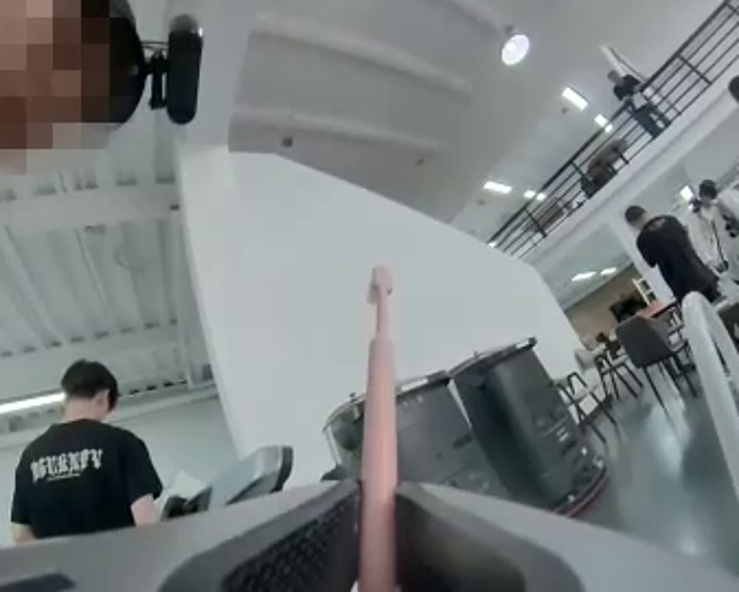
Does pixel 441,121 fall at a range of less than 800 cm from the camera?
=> Yes
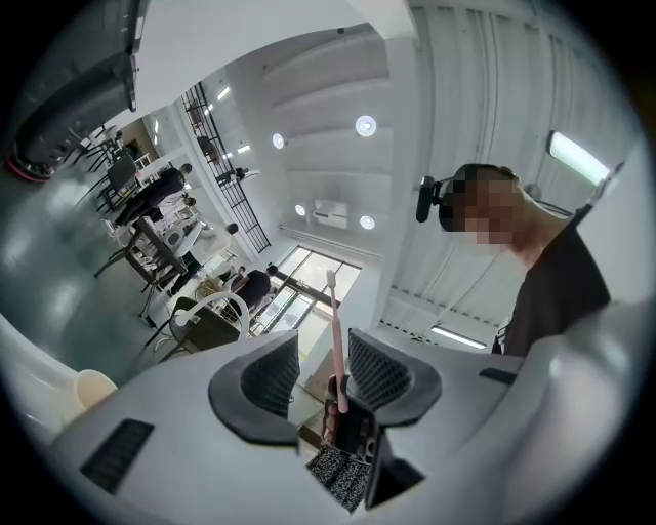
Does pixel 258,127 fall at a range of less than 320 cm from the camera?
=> No
